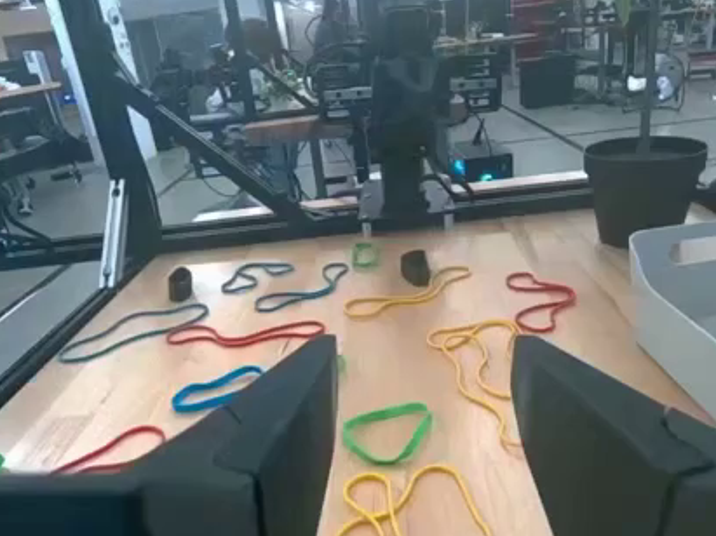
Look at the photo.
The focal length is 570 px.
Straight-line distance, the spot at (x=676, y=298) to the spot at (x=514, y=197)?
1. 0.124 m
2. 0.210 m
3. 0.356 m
3
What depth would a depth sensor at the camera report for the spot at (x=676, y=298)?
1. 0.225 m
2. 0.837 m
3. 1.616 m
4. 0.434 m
4
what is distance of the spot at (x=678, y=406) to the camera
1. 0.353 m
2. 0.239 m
1
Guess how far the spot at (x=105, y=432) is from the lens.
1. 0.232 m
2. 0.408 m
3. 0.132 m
2
